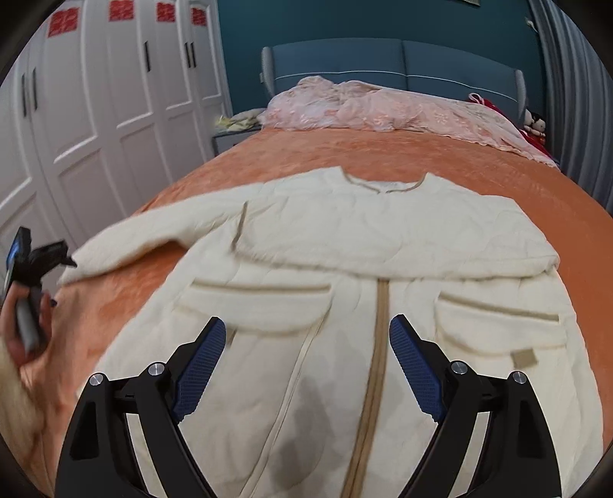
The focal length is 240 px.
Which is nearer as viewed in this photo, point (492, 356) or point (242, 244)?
point (492, 356)

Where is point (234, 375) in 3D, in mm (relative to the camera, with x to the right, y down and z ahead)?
(-54, 88, 154)

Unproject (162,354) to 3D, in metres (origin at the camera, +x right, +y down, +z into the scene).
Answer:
(-0.127, 0.086, 0.167)

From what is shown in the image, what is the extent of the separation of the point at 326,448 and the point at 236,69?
2.20 m

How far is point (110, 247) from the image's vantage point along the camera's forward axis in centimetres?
33.3

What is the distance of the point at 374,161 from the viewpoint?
1.950 feet

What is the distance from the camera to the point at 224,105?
161.3 cm

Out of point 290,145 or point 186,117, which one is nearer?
point 290,145

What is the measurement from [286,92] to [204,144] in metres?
0.72

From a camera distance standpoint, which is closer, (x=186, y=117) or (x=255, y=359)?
(x=255, y=359)

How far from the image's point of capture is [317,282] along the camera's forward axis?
9.22 inches

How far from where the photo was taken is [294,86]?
1.28 metres

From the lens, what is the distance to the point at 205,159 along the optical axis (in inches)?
60.36

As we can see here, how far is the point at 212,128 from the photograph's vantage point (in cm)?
153.9

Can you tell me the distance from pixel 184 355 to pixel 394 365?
14.0cm

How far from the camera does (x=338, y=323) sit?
0.19 m

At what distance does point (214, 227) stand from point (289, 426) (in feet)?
0.93

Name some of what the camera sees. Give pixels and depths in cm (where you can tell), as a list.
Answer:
- cream quilted jacket (344,268): 24.7 cm
- orange bedspread (344,153): 67.1 cm
- tan zipper (377,345): 16.9 cm
- blue headboard (402,61)
- white wardrobe doors (96,115)
